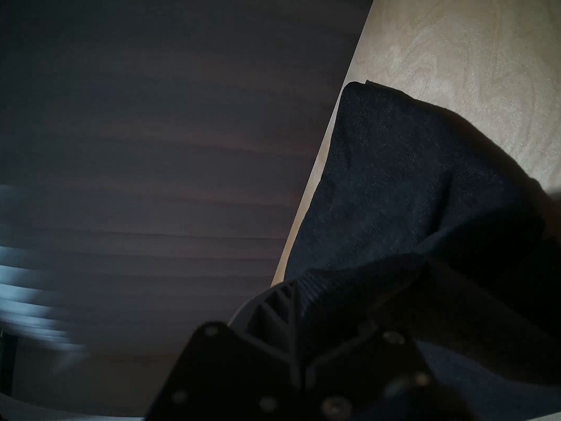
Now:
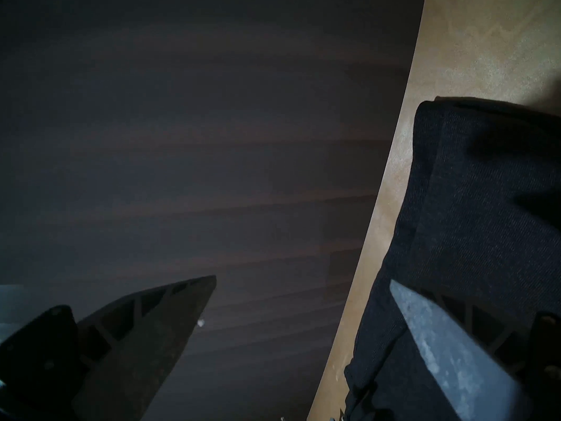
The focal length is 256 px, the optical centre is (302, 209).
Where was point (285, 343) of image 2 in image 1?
[248, 283]
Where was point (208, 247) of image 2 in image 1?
[191, 178]
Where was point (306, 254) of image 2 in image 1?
[280, 205]
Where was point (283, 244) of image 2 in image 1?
[260, 190]
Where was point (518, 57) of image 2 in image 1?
[411, 50]
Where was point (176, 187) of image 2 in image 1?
[171, 116]
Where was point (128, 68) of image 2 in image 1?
[147, 2]
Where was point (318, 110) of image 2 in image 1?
[313, 72]
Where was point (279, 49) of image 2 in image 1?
[286, 7]
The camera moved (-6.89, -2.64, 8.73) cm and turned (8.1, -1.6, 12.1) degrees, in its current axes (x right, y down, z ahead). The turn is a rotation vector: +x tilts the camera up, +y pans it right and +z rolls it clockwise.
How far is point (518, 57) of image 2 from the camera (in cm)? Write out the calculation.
Same point in image 1: (411, 50)
Lens distortion: too large to triangulate
Depth ≈ 13.8 cm
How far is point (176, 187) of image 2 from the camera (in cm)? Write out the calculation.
Same point in image 1: (171, 116)
Lens distortion: too large to triangulate
Depth ≈ 73.6 cm
